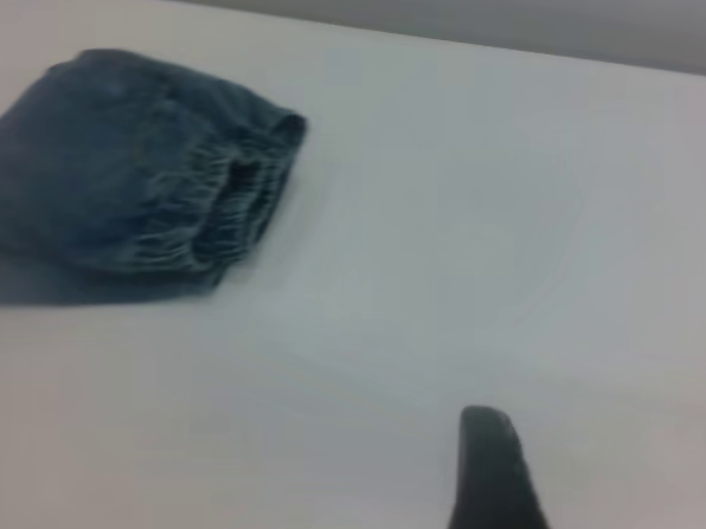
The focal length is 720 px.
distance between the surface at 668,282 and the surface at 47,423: 44.9 cm
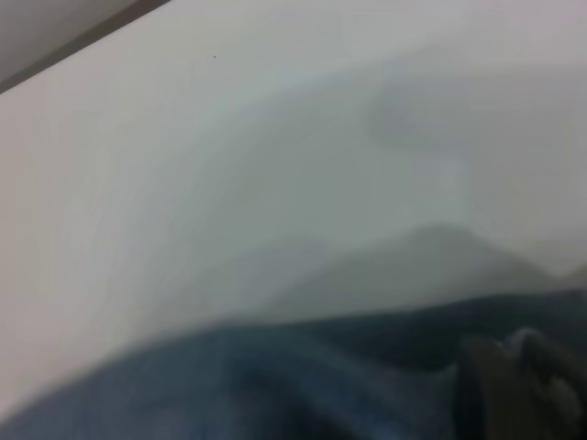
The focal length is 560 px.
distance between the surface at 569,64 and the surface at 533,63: 1.2 cm
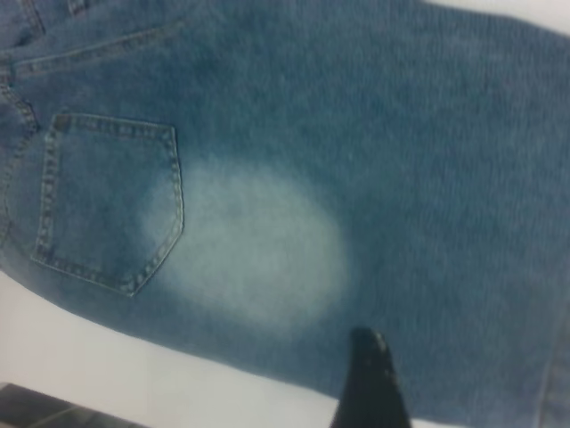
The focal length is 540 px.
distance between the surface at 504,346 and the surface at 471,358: 1.7 cm
